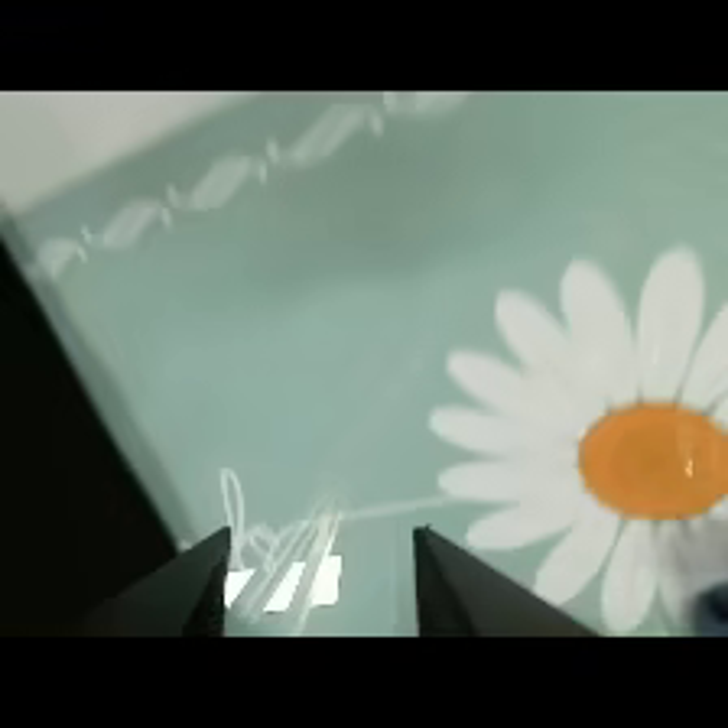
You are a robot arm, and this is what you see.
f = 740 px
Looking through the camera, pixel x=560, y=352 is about 200 mm away.
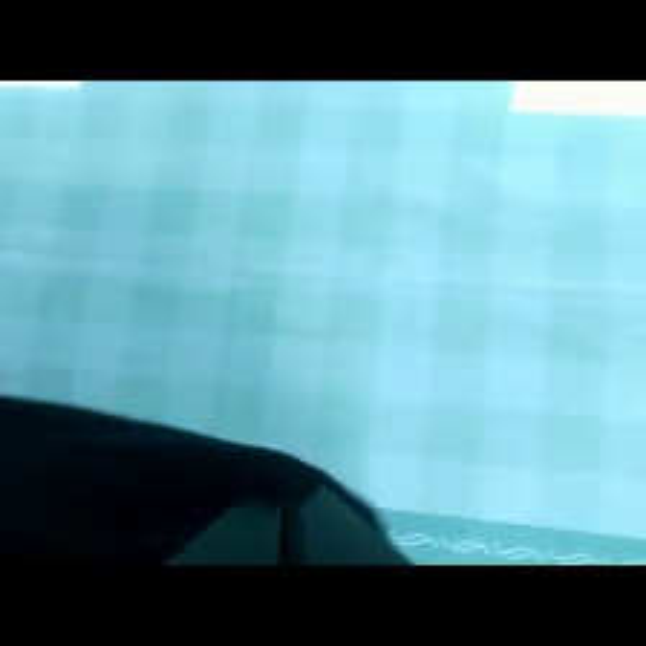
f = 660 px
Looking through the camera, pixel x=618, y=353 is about 460 mm away.
